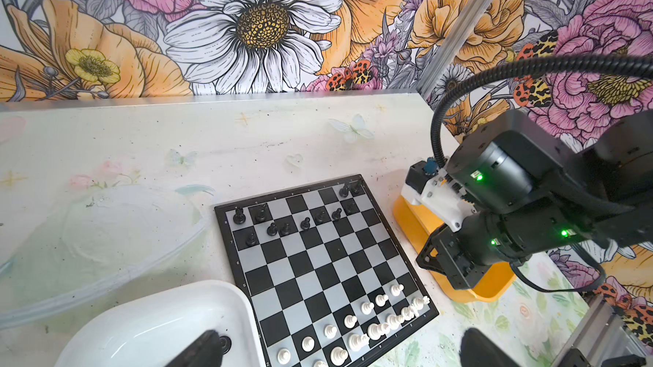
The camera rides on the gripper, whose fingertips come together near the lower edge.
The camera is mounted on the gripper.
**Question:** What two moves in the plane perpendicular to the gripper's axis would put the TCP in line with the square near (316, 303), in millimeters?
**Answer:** Left: 36 mm and down: 193 mm.

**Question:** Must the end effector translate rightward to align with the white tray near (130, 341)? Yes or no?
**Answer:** No.

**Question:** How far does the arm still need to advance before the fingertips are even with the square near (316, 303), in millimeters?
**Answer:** Around 200 mm.

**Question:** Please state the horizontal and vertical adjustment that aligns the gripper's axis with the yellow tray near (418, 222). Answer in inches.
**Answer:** Right: 5.5 in and down: 5.4 in.

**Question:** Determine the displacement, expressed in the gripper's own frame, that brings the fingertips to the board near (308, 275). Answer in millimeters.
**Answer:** Left: 48 mm, down: 171 mm and forward: 230 mm.

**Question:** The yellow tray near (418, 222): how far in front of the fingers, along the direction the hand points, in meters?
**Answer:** Around 0.316 m.

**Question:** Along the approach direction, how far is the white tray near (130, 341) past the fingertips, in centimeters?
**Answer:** Around 12.7 cm.

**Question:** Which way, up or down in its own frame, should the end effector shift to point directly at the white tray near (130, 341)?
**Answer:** Down.

